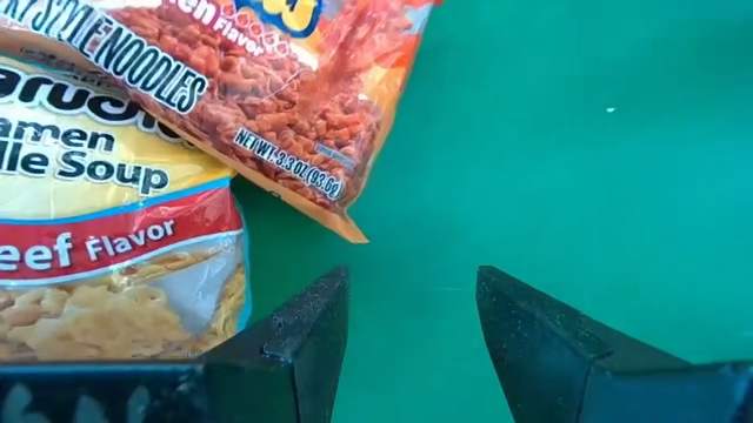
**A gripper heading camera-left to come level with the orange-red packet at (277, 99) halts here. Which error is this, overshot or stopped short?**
stopped short

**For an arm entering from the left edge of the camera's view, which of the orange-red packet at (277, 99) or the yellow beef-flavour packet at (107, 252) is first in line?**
the yellow beef-flavour packet

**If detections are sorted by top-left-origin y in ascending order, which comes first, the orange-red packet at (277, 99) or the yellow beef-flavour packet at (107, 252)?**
the orange-red packet

